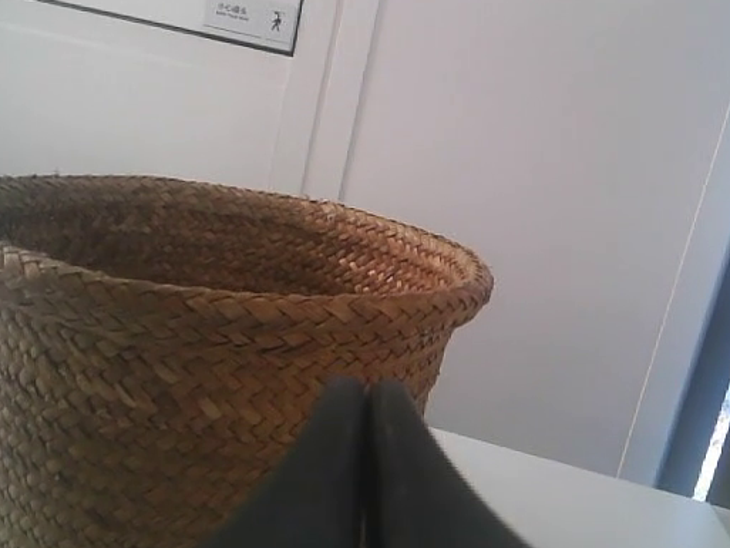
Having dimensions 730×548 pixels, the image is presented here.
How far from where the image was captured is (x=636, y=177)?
985mm

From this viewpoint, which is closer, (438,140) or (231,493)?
(231,493)

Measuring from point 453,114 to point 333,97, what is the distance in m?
0.174

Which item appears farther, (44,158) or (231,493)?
(44,158)

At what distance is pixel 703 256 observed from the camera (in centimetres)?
99.9

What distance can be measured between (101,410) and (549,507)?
1.552 feet

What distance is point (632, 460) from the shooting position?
107.6 centimetres

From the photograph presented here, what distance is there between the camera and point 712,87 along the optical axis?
37.40 inches

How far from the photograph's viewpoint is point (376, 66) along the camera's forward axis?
3.249 feet

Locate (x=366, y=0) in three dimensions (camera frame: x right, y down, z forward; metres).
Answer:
(0.002, -0.384, 0.972)

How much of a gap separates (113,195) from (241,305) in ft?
0.701

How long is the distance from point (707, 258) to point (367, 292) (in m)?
0.741

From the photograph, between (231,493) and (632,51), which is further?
(632,51)

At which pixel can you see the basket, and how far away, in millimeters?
(170, 363), 251 millimeters

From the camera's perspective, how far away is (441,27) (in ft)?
3.180

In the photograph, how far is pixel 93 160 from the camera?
41.87 inches

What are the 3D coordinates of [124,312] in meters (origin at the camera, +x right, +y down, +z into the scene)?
(-0.079, 0.013, 0.232)

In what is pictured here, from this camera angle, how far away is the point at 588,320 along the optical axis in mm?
1036
